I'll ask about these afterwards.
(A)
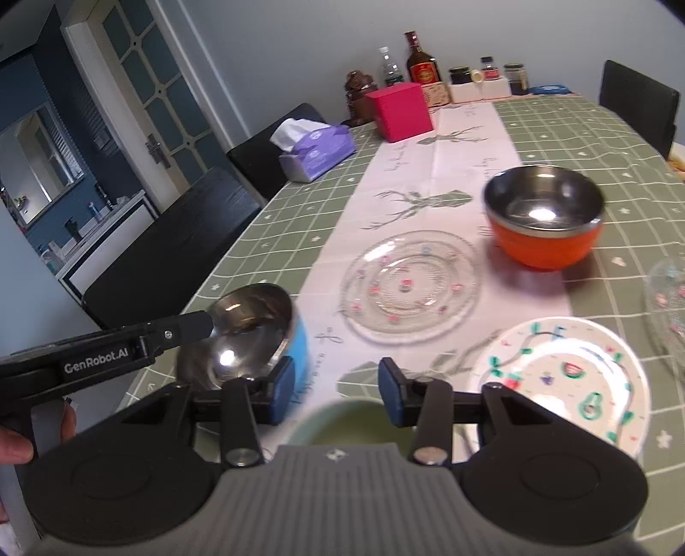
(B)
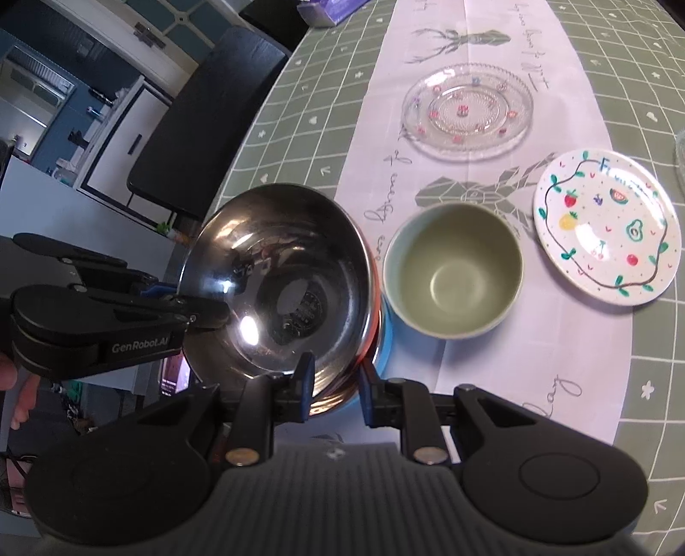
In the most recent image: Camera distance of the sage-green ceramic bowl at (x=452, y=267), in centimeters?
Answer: 25cm.
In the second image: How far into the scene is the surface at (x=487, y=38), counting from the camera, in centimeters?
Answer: Depth: 32cm.
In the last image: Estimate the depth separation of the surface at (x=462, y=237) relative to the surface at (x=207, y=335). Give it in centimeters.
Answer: By about 6cm.
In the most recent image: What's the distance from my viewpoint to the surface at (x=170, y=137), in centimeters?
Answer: Approximately 44cm.
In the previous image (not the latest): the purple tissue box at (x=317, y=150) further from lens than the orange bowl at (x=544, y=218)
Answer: yes
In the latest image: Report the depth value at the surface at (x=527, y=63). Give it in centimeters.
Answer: About 28cm from the camera.
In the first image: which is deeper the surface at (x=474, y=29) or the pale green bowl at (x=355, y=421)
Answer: The surface at (x=474, y=29) is the farther one.
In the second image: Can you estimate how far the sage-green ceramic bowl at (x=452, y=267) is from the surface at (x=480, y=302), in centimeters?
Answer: Best guess: 4cm.
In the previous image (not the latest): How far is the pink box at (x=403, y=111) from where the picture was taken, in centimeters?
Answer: Approximately 65cm.
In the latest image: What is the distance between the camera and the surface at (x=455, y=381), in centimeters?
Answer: 23cm, roughly.
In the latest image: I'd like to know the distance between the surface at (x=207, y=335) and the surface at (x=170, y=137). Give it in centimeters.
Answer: The distance is about 43cm.
